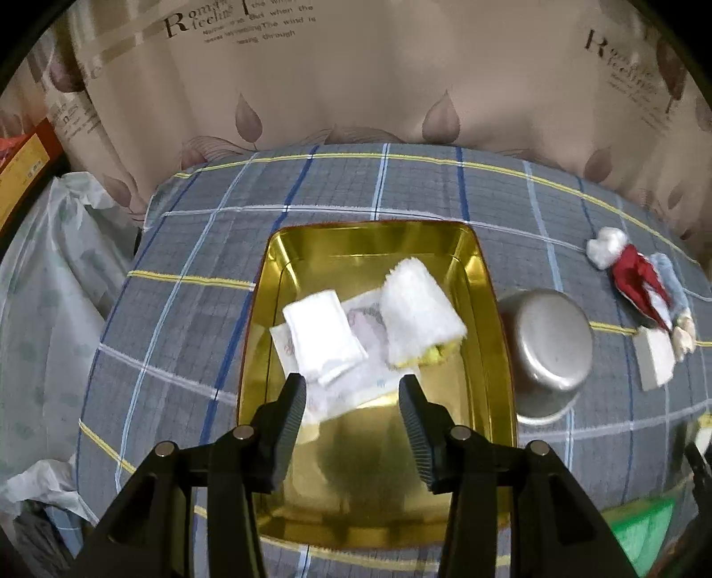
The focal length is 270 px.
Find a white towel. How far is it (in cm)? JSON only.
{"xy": [327, 348], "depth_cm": 18.6}
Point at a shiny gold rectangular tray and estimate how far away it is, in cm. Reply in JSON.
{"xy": [352, 488], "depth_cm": 16.8}
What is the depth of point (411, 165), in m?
0.319
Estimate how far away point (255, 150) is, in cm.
38.0
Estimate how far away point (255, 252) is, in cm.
27.7
